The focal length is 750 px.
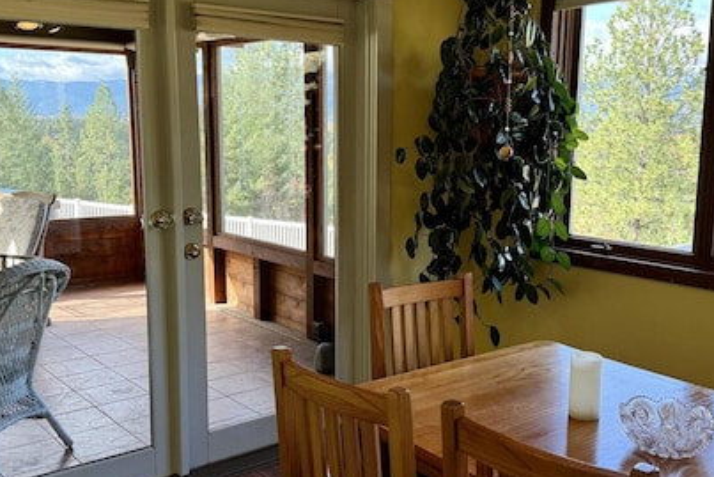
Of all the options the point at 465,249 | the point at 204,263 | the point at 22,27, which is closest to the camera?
the point at 22,27

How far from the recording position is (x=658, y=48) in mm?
3107

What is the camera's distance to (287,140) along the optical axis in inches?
132

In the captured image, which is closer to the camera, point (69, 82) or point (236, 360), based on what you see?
point (69, 82)

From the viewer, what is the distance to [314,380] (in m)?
1.48

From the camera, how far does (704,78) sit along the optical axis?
2950 millimetres

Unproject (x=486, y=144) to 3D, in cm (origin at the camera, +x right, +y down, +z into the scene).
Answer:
(55, -40, 318)

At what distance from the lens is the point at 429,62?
11.6ft

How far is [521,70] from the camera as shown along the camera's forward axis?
10.2 feet

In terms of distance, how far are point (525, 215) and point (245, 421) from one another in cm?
150

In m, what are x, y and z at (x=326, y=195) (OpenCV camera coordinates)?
(-0.14, -0.20, 3.47)

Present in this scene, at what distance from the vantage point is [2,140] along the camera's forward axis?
2.64 metres

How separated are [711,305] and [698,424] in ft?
4.77

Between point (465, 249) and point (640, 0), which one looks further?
point (465, 249)

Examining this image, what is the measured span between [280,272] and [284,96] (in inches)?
31.3

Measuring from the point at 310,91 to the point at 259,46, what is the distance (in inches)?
12.6

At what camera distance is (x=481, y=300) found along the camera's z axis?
382cm

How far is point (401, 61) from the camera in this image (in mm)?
3419

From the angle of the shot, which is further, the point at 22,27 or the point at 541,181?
the point at 541,181

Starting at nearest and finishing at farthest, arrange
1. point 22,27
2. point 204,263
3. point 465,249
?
point 22,27 → point 204,263 → point 465,249

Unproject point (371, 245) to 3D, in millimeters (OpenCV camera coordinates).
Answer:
(67, 33, 3453)

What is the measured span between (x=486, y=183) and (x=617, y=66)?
2.62ft

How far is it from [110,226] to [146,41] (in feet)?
2.32
